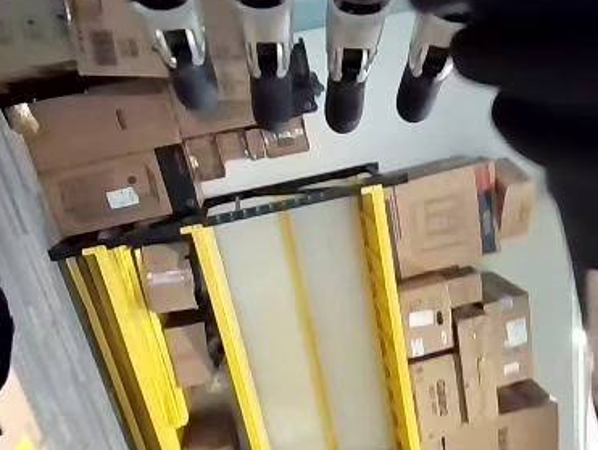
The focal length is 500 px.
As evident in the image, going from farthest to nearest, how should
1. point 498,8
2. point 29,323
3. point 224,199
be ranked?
point 224,199, point 29,323, point 498,8

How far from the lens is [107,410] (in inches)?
67.73

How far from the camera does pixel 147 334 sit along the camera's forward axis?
177.6cm

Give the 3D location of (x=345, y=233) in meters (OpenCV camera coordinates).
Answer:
(0.198, 0.039, 2.184)

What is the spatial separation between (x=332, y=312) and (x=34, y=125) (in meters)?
1.371

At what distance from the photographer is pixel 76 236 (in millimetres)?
1685

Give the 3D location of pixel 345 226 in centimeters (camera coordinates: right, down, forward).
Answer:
(19.7, 1.1, 217.5)

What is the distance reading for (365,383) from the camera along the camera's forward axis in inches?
93.18

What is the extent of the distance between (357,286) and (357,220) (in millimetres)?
308

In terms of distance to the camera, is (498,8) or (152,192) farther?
(152,192)

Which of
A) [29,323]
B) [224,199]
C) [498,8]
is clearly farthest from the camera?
[224,199]

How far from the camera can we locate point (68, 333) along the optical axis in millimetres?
1585

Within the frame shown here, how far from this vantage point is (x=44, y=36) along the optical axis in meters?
1.274

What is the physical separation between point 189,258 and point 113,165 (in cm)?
39.7

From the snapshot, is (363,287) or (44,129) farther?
(363,287)

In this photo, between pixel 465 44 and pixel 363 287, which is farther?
pixel 363 287

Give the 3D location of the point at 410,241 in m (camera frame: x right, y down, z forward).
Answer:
(0.436, 0.067, 1.989)

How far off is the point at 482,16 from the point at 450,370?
86.60 inches

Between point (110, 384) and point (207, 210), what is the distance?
0.737m

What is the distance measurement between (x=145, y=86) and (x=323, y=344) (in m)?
1.328

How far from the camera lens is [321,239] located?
85.69 inches

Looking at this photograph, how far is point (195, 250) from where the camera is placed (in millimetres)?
1785

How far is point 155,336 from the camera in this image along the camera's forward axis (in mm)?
1810
